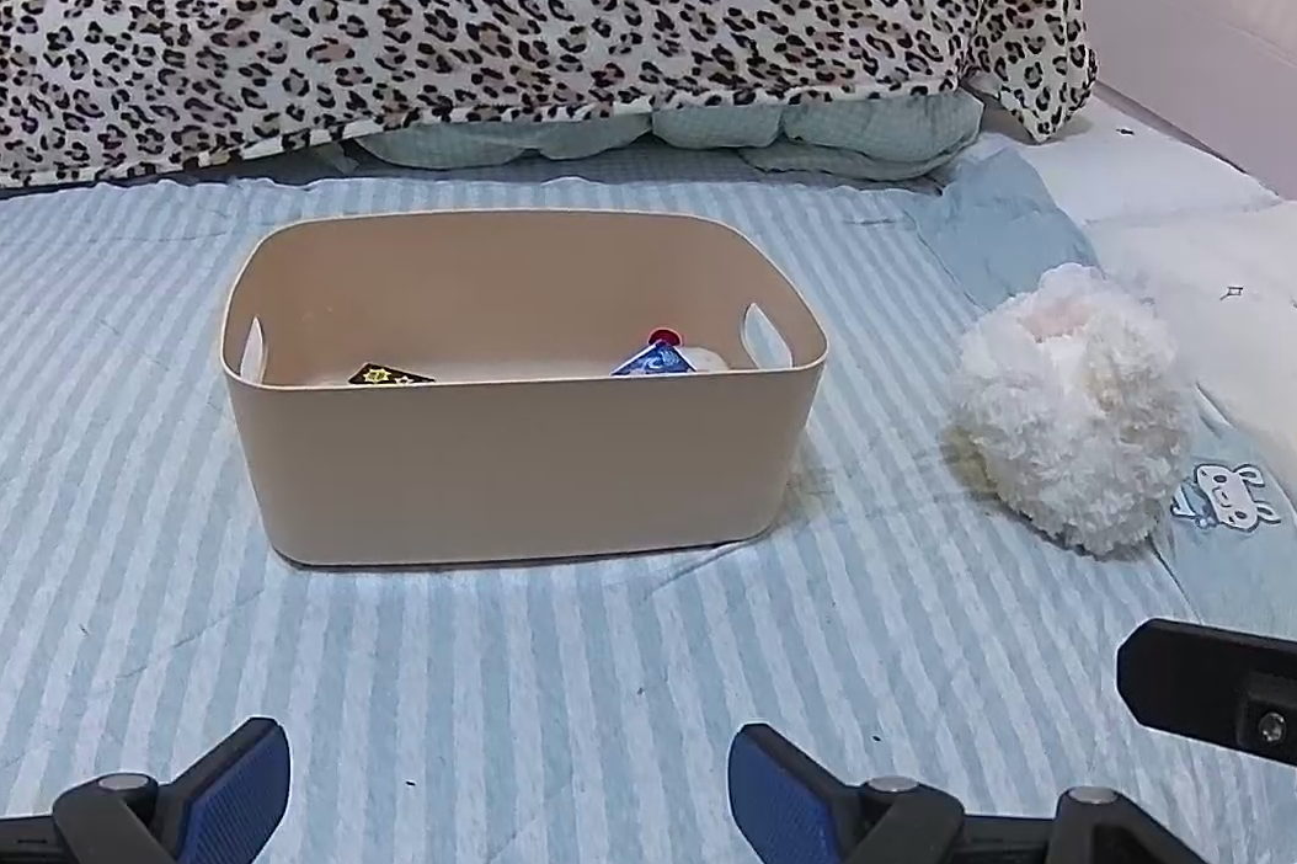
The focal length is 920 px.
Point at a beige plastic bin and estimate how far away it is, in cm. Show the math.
Position in the image: (527, 454)
Opposite edges: (231, 396), (821, 373)
Span in the image = √((821 − 231)² + (396 − 373)²) = 590 px
Actual span ≈ 27.4 cm
Depth = focal length × actual span ÷ span in the image = 920 × 27.4 ÷ 590 = 42.7 cm
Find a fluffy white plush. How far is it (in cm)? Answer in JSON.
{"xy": [1074, 404], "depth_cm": 46.1}
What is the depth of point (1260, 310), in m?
0.587
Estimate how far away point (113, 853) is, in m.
0.080
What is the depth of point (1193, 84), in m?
0.894
